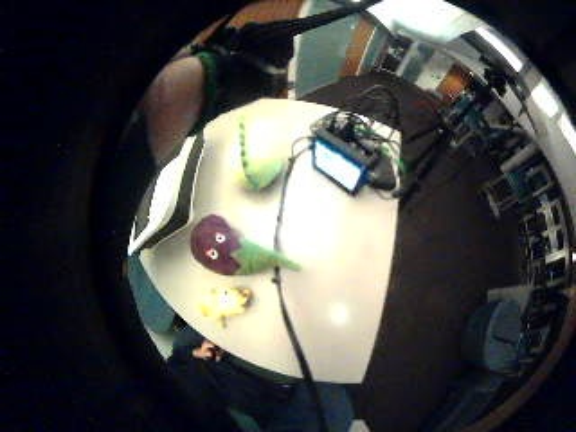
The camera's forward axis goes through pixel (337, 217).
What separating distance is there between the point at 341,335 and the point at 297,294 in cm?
11.8

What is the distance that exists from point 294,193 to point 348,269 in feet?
0.630

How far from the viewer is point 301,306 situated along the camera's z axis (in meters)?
0.234

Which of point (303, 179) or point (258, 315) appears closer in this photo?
point (258, 315)

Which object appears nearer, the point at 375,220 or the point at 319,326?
the point at 319,326

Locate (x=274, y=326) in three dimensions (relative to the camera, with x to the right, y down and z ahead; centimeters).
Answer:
(-11.7, 20.1, 20.7)

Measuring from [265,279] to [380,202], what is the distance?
11.49 inches

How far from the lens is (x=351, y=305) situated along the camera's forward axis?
249mm

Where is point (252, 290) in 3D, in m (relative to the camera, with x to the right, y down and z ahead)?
(-0.156, 0.134, 0.220)

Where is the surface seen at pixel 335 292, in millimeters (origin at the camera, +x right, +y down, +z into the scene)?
(-4, 140, 253)

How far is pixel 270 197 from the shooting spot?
0.293 m

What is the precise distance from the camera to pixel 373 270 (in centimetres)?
27.8

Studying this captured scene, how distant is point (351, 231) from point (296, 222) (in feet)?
0.374

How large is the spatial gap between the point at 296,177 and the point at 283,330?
32.0cm

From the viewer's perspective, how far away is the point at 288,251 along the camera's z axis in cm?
26.7

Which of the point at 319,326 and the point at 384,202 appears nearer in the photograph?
the point at 319,326

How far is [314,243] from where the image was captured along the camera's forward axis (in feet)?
0.917

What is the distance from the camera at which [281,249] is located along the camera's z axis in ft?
0.870

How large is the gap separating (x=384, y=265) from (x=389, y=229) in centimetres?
7.9

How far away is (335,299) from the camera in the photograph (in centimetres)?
24.9

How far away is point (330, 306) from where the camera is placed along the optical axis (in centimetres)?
24.2
